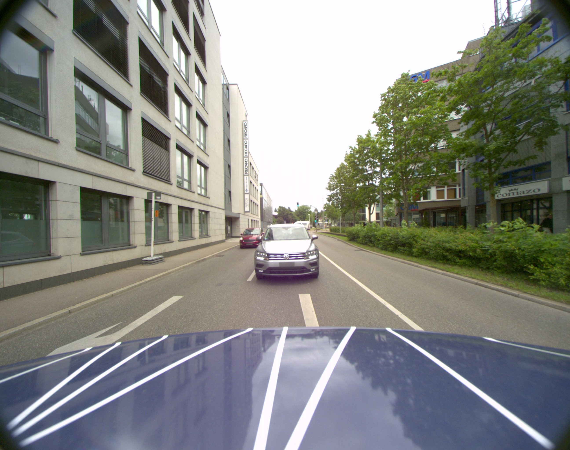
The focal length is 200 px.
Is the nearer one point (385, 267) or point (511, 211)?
point (385, 267)

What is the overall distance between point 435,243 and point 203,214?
578 inches

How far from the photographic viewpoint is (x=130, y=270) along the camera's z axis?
7.83 metres

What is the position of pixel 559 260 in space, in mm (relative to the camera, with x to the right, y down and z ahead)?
(5815, 700, 4249)

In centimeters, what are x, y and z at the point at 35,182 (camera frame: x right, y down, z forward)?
(-614, -109, 489)

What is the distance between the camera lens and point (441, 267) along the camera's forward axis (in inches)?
278

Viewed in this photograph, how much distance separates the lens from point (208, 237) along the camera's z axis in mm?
16054

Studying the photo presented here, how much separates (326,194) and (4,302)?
41.5 metres

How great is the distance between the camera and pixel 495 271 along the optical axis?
544cm

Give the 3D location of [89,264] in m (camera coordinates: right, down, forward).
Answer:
(-6.08, 1.16, 6.19)

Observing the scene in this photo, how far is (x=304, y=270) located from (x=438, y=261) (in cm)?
547

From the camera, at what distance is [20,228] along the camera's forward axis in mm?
4773

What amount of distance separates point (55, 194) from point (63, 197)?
0.18 m

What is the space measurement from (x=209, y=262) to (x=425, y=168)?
19.4m

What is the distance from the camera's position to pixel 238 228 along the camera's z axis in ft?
88.2

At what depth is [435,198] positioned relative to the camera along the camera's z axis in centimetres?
2580

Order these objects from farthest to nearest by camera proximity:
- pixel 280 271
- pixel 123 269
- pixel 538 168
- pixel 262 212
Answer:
pixel 262 212, pixel 538 168, pixel 123 269, pixel 280 271

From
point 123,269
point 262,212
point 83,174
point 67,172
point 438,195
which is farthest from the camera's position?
point 262,212

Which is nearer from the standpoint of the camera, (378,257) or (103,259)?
(103,259)

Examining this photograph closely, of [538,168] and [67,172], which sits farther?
[538,168]

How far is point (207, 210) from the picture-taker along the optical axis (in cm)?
1564

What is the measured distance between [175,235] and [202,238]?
151 inches

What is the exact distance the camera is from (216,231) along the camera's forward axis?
57.3 ft
